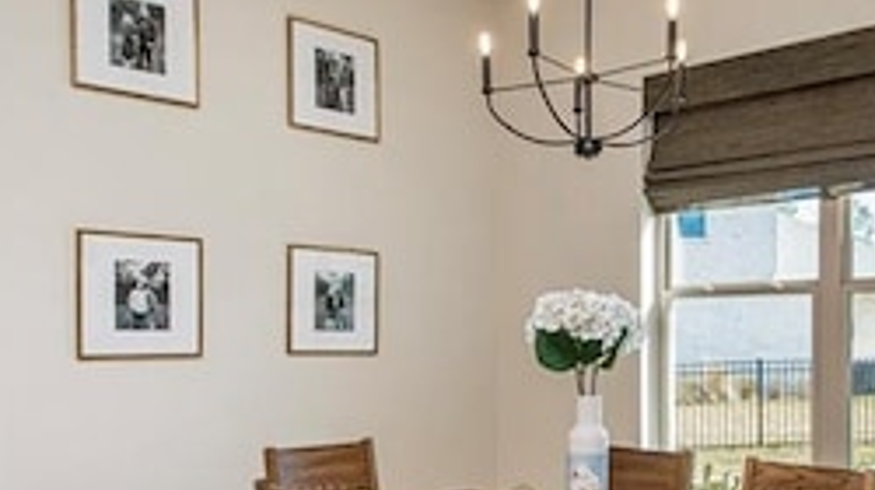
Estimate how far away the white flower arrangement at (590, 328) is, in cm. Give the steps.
Endpoints: (524, 334), (640, 334)
True size ≈ 28.8 cm
Size in the image = 640 - 524 = 116 px
Focal length ≈ 1050 px
Depth = focal length × true size / size in the image = 1050 × 28.8 / 116 = 260.7 cm
